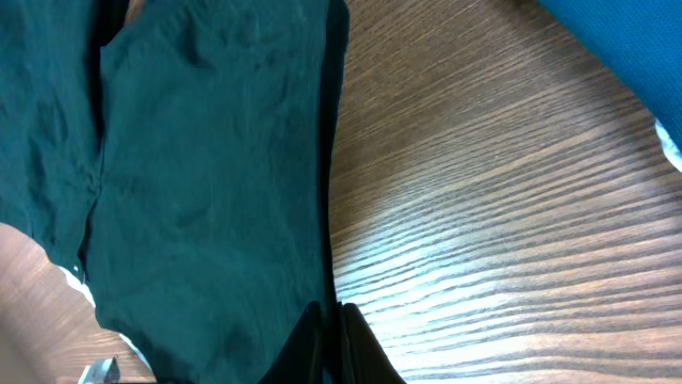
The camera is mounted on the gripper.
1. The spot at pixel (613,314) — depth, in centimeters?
17.7
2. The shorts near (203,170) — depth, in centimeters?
26.9
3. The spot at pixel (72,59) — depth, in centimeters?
29.5
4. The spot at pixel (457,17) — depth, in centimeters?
16.4
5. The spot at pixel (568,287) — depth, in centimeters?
18.3
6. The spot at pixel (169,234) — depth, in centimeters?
31.1
